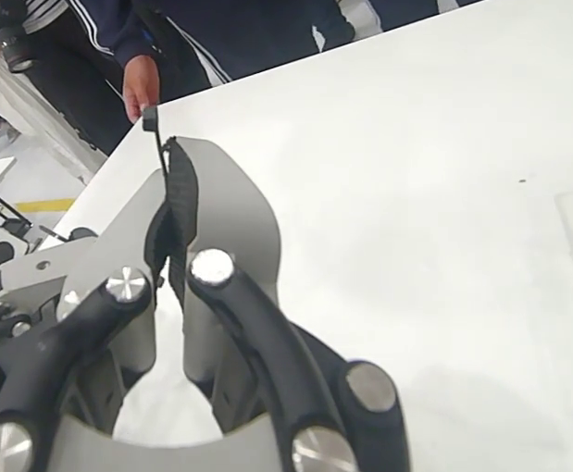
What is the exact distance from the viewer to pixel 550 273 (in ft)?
0.802

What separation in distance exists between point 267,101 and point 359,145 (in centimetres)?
16.7

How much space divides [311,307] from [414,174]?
0.399ft

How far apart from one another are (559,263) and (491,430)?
0.090m

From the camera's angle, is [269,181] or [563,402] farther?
[269,181]

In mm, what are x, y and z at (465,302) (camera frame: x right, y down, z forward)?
(91, 32, 255)

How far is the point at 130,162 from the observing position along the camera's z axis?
0.578 m

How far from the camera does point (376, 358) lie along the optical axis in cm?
26.0

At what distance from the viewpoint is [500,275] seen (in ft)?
0.836

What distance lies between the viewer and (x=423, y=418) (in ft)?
0.766

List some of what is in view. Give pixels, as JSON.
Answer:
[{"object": "black zip tie", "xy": [150, 118]}]

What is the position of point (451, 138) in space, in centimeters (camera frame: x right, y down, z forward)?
(11.6, -7.4, 32.1)

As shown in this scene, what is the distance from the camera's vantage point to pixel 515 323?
24.0 centimetres

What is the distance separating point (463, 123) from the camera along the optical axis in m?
0.324

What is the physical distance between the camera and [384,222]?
0.308m

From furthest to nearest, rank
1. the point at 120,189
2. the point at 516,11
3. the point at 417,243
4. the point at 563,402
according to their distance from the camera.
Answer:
the point at 120,189 > the point at 516,11 > the point at 417,243 > the point at 563,402

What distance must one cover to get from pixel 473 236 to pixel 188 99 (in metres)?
0.470

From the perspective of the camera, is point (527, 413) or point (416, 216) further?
point (416, 216)
